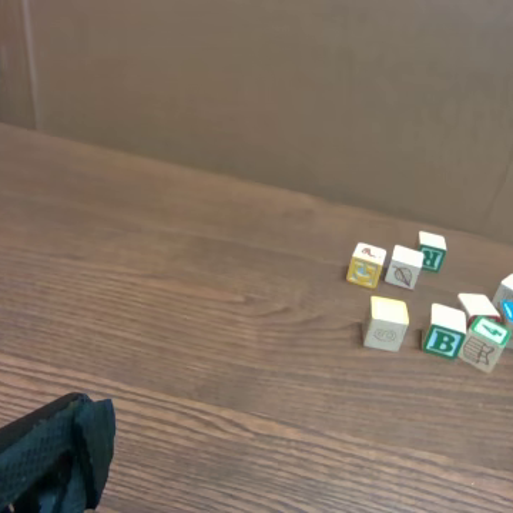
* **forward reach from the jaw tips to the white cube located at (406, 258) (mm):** 344
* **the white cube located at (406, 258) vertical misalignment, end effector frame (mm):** down: 132
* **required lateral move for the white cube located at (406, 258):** right
